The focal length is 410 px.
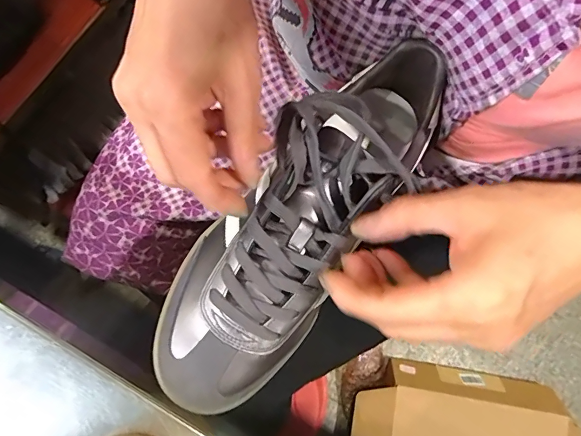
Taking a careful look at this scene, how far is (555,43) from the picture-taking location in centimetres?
17.3

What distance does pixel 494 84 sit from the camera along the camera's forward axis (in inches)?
8.03

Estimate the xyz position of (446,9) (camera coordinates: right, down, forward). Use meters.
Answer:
(0.077, -0.103, 0.197)

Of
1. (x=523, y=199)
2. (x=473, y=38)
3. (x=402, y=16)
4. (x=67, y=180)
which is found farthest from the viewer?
(x=67, y=180)

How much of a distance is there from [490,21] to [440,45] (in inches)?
1.36

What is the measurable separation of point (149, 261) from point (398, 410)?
2.097 feet

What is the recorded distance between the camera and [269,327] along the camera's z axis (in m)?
0.236

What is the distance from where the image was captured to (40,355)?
0.792 feet

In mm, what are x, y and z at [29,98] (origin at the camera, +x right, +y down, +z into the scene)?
(-397, -182, 630)

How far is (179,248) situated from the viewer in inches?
18.44

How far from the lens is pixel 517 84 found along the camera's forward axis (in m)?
0.195

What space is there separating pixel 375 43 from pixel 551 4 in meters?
0.118

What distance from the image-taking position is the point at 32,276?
36.77 inches

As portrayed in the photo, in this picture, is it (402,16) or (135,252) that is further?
(135,252)

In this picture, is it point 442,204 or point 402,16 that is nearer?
point 442,204

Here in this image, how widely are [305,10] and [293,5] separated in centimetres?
1.5

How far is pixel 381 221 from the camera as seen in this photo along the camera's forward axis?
20.0cm

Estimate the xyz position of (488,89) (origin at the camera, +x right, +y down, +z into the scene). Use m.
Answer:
(0.103, -0.067, 0.207)

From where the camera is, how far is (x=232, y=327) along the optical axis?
237 millimetres

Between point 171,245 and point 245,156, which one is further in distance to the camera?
point 171,245

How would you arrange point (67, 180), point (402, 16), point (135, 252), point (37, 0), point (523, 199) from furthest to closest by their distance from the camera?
point (67, 180)
point (37, 0)
point (135, 252)
point (402, 16)
point (523, 199)

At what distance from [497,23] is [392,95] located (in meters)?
0.129

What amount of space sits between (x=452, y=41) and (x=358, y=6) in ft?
0.189
